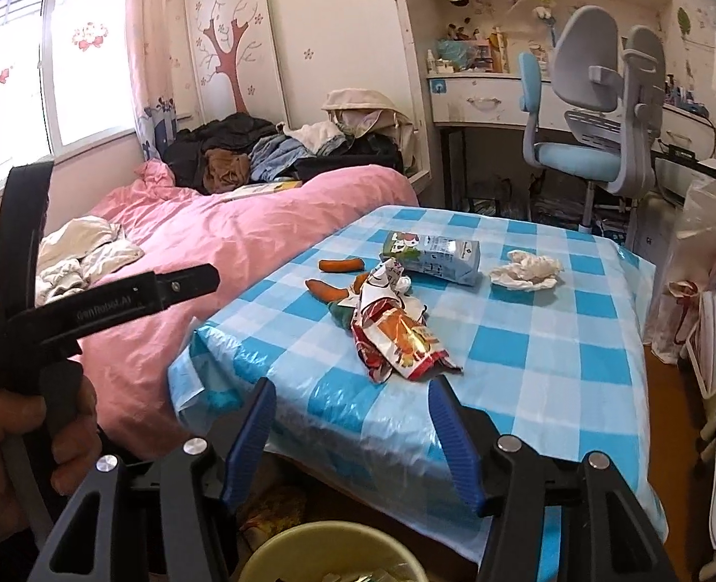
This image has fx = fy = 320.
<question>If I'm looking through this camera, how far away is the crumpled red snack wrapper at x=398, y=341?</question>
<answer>279 millimetres.</answer>
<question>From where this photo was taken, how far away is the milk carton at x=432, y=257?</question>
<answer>383 millimetres.</answer>
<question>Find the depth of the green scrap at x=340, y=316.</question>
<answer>342 millimetres.</answer>
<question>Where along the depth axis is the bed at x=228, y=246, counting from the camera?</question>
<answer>492 millimetres.</answer>
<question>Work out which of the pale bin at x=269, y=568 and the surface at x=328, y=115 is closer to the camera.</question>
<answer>The pale bin at x=269, y=568.</answer>
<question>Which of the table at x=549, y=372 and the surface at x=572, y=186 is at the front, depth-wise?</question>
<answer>The table at x=549, y=372.</answer>
